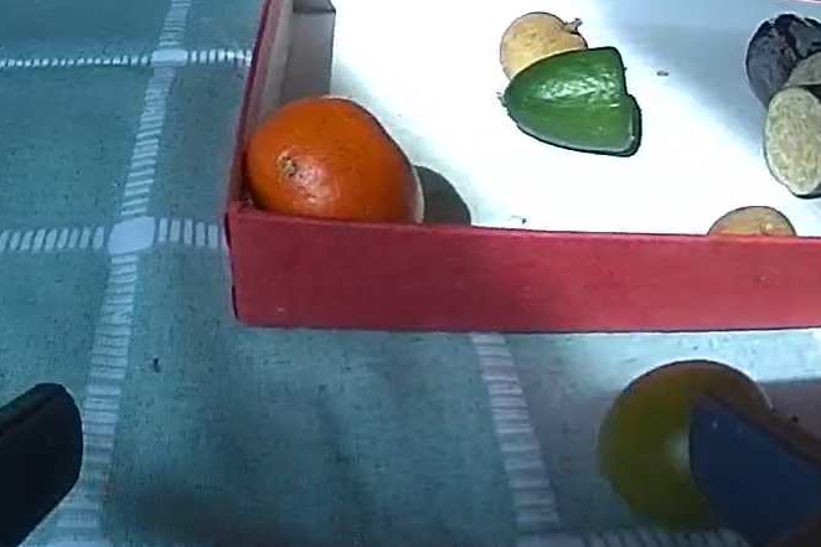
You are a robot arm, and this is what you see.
### In terms of distance to the camera, which is greater: the orange fruit at x=319, y=158 or the box?
The box.

### How much jaw opening does the orange fruit at x=319, y=158 require?
3.7 centimeters.

